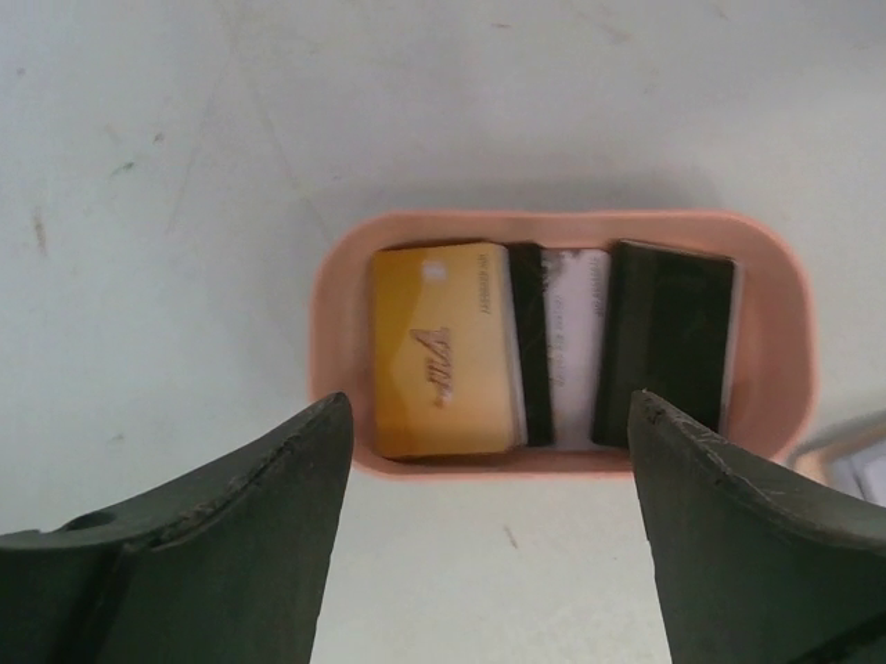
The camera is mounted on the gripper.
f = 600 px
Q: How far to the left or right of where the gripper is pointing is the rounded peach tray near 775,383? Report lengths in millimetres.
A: 111 millimetres to the right.
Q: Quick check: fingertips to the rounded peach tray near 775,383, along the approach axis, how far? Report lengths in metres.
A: 0.05 metres.
